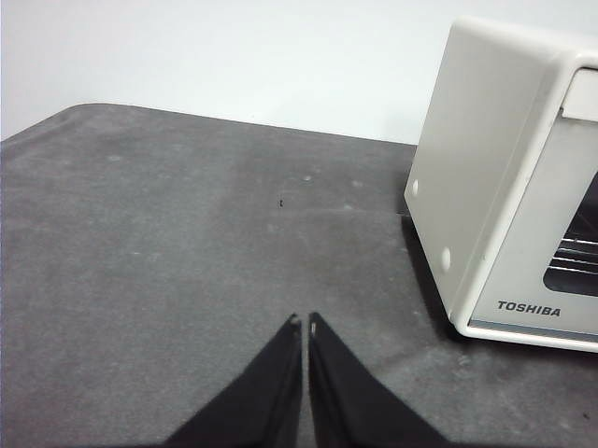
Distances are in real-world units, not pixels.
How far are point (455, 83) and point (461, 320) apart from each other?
192 millimetres

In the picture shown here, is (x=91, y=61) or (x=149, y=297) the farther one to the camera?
(x=91, y=61)

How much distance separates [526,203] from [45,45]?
715mm

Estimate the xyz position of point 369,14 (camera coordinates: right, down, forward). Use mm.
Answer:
(91, -303, 614)

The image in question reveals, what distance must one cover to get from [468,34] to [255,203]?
10.12 inches

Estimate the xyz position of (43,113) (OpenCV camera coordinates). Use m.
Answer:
(-0.432, -0.183, 0.702)

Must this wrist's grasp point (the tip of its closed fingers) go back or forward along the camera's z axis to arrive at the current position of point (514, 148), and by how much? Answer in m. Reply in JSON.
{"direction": "forward", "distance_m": 0.112}

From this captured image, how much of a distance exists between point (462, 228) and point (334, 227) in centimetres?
16.7

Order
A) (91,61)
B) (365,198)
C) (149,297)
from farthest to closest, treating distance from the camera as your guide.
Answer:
1. (91,61)
2. (365,198)
3. (149,297)

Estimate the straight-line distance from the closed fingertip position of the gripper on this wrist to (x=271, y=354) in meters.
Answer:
0.03

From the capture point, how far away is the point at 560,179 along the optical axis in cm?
22.9

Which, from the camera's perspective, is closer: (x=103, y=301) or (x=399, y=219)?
(x=103, y=301)

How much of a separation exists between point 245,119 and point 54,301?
1.519 ft

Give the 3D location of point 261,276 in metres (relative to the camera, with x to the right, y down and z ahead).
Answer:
(-0.037, 0.044, 0.353)

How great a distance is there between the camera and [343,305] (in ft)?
1.10

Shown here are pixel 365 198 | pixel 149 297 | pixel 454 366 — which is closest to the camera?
pixel 454 366

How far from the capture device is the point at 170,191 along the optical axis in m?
0.46

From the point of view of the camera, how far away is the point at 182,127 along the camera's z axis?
648mm

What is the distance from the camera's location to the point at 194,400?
0.25 meters

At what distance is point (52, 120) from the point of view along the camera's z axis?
1.987 ft

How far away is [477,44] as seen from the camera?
0.31m

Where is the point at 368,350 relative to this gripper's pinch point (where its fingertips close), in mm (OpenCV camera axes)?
(43, 59, 175)

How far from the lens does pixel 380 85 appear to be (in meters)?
0.66

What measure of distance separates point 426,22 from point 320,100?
0.614ft

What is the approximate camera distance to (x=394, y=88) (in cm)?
66.3

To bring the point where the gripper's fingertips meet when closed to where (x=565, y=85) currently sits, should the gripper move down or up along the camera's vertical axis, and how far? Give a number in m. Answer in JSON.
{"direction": "up", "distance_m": 0.096}
